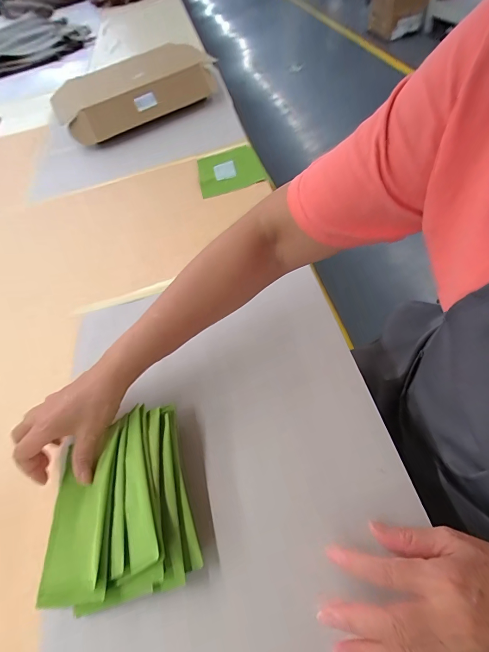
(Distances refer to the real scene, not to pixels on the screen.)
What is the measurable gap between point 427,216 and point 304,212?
10.3cm

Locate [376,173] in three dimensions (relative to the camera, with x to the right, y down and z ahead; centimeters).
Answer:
(10.2, -11.8, 26.3)

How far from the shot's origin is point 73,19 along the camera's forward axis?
5.573 feet

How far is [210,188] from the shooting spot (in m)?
0.652

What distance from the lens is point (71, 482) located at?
371 mm

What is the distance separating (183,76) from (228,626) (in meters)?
1.054

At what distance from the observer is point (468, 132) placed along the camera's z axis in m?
0.208

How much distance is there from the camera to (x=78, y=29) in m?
1.742

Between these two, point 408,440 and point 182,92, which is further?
point 182,92

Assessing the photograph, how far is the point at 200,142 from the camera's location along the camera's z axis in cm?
94.7

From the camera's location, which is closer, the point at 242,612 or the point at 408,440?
the point at 242,612

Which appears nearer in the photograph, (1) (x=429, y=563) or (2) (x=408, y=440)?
(1) (x=429, y=563)

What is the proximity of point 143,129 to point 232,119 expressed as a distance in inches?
9.82

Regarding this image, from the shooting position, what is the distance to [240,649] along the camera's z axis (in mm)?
294

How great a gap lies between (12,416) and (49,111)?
38.45 inches

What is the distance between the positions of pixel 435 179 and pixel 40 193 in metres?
0.935

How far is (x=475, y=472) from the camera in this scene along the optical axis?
322 millimetres

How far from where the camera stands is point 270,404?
413mm

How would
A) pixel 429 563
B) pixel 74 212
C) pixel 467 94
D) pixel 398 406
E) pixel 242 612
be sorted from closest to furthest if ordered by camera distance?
pixel 467 94 → pixel 429 563 → pixel 242 612 → pixel 398 406 → pixel 74 212

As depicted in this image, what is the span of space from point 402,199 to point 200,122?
0.811m

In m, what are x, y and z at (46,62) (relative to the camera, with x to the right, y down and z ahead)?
(-0.795, -1.057, 1.360)

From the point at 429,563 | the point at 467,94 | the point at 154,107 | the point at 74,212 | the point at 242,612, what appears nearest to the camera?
the point at 467,94

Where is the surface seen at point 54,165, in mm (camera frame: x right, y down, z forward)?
(-481, -406, 857)
